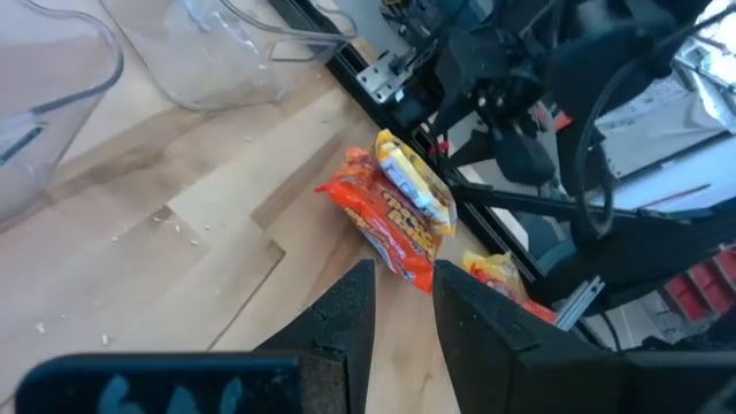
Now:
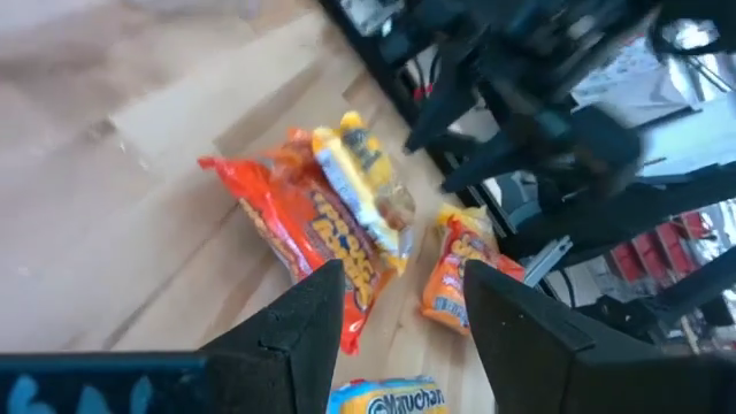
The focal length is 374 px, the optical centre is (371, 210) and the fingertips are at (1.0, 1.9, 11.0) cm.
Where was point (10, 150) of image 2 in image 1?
[96, 238]
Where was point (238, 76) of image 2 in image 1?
[271, 155]
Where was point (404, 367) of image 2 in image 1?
out of view
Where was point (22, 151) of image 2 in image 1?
[104, 238]
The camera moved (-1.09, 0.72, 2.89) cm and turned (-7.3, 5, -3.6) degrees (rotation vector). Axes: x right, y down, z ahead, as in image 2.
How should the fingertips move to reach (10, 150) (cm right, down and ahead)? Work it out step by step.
Same point in image 1: (96, 238)
Lens distortion: small
Corrected for the turn = (96, 238) rotated by (7.3, -5, 3.6) degrees = (42, 171)
Disparity in x = 42 - 10 = 32 px
Pixels from centre = 42 - 371 = -329 px
Depth = (focal length * move right - pixels from centre * move ahead) / disparity = (374 * (-1.09) - (-329) * 2.89) / 32 = (-407.66 - (-950.81)) / 32 = 543.15 / 32 = 17.0 cm
Right of the camera: about -16.6 cm
Down from the camera: about -2.8 cm
Offset = (right, down, depth) - fingertips = (-16.6, -2.8, 17.0) - (1.0, 1.9, 11.0) = (-17.6, -4.7, 6.0) cm
Between the fingers? no
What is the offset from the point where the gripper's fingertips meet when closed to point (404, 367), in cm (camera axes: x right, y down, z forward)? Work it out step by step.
Same point in image 1: out of view, so can't triangulate
Estimated depth: about 32.7 cm
Right of the camera = (x - centre x) * depth / focal length = (404 - 371) * 32.7 / 374 = 2.9 cm
Down from the camera = (y - centre y) * depth / focal length = (367 - 210) * 32.7 / 374 = 13.7 cm
Offset = (right, down, depth) - fingertips = (2.9, 13.7, 32.7) - (1.0, 1.9, 11.0) = (1.9, 11.8, 21.7) cm
Between the fingers? no
